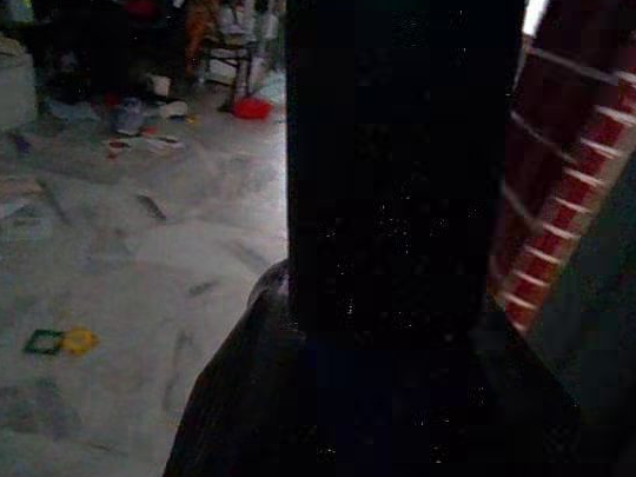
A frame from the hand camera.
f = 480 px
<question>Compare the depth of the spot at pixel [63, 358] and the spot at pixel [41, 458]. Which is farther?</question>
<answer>the spot at pixel [63, 358]</answer>
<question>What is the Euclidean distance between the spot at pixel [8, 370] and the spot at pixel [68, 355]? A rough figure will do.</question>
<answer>112 mm</answer>
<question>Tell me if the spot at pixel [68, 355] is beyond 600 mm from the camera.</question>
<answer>yes</answer>
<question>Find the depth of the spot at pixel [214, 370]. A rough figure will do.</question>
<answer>68 mm</answer>
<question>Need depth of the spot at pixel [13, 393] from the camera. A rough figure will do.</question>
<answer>930 mm</answer>
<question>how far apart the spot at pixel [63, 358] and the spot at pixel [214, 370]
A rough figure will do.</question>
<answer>1124 mm</answer>
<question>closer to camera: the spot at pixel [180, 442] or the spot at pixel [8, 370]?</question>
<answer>the spot at pixel [180, 442]</answer>
